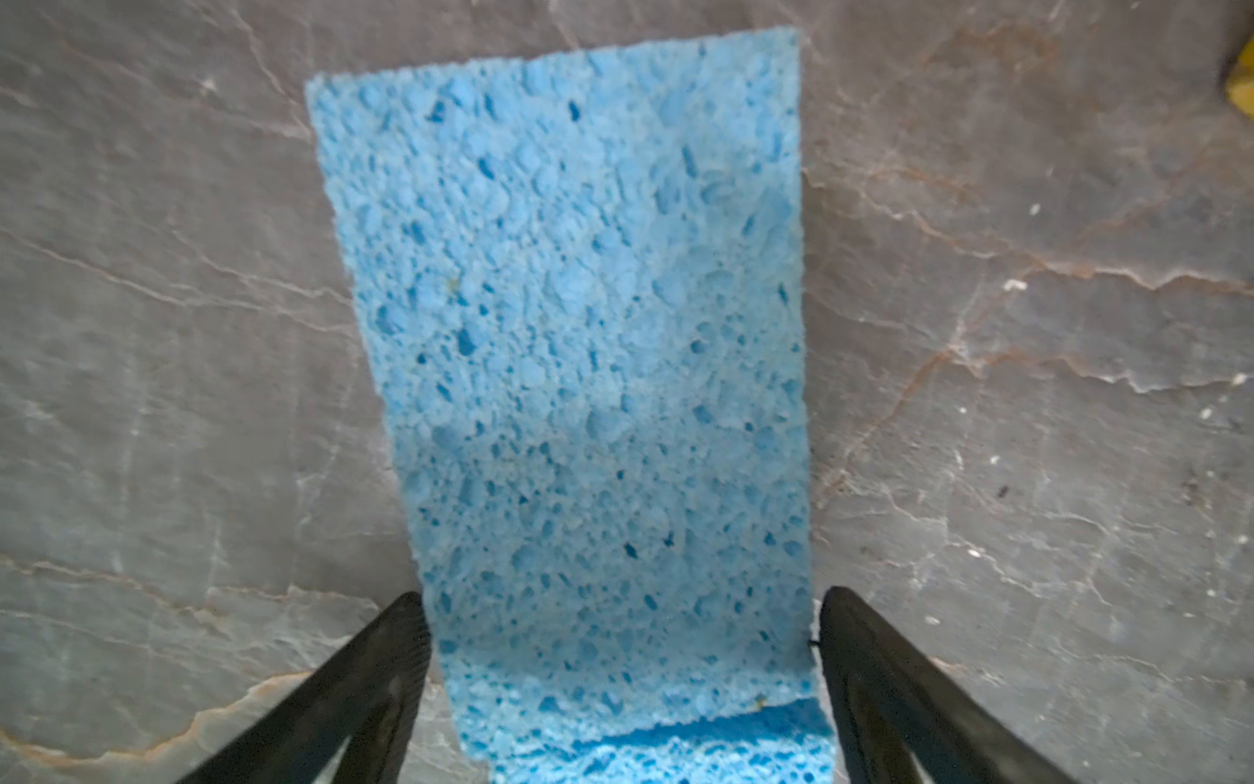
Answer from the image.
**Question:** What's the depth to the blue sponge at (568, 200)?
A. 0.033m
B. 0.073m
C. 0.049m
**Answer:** B

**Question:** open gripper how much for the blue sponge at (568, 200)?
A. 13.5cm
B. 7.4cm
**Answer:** B

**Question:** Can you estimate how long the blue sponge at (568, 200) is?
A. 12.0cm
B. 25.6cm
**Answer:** A

